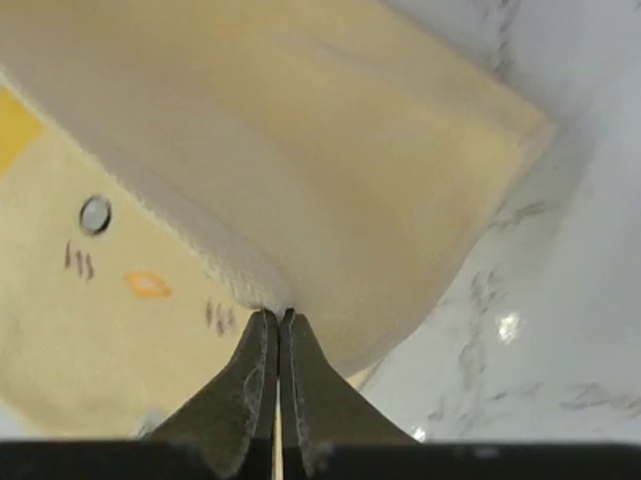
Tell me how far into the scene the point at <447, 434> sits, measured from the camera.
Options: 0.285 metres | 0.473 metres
0.285 metres
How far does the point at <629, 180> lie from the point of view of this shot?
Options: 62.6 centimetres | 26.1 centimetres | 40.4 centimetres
26.1 centimetres
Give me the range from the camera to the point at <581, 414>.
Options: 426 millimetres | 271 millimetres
271 millimetres
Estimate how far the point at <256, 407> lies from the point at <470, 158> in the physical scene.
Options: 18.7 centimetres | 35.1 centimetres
18.7 centimetres
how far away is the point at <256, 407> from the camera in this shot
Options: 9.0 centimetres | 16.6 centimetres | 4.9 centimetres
9.0 centimetres
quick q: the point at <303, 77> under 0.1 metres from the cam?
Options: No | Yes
No
